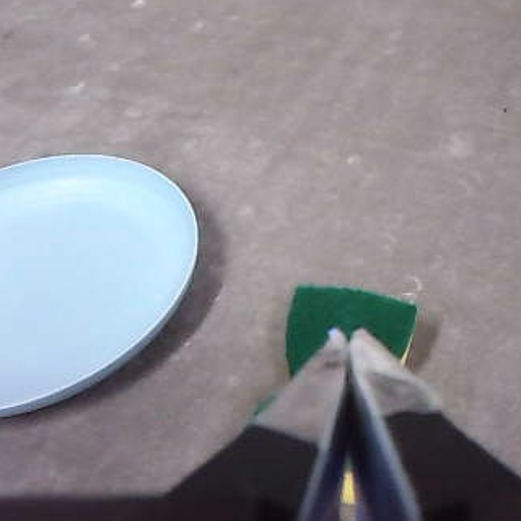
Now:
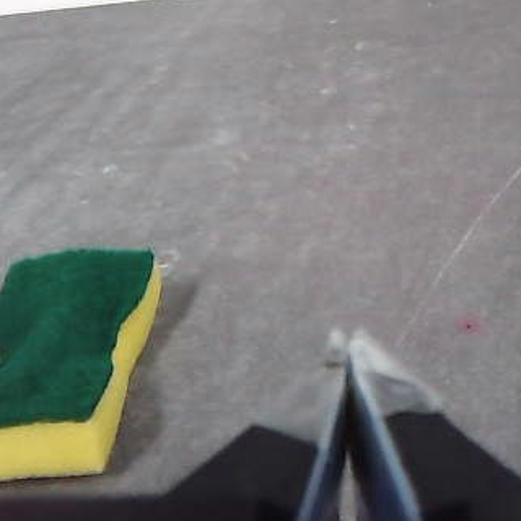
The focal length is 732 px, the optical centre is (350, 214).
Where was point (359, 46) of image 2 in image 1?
out of view
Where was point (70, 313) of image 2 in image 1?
hidden
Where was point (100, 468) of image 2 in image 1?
hidden
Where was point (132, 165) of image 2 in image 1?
[374, 161]
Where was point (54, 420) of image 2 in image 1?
hidden
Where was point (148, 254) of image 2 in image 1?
[412, 308]
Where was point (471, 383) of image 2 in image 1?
out of view
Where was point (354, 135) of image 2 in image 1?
out of view
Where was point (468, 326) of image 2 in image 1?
out of view
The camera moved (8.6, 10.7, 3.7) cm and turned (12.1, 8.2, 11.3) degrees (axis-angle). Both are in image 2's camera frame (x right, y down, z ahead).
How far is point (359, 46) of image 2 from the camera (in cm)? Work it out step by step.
In image 1: out of view, so can't triangulate
Depth by eye ≈ 59.1 cm
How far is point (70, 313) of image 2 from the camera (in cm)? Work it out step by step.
In image 1: hidden, so can't triangulate
Depth by eye ≈ 29.4 cm
